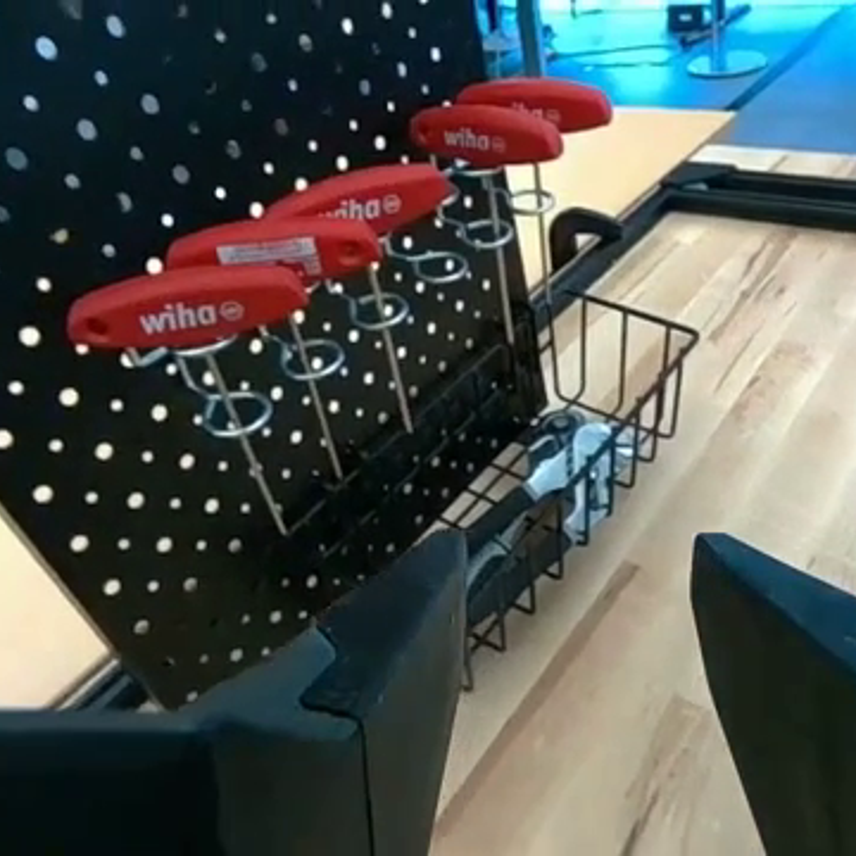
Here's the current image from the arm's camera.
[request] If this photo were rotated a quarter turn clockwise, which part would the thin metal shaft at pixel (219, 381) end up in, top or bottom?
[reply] top
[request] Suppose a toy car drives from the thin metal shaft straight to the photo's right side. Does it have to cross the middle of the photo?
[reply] yes
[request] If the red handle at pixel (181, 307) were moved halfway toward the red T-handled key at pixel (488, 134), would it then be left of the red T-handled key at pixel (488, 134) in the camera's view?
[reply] yes
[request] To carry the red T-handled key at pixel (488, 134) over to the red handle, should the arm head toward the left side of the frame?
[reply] yes
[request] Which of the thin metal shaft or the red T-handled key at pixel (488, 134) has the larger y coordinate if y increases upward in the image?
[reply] the red T-handled key
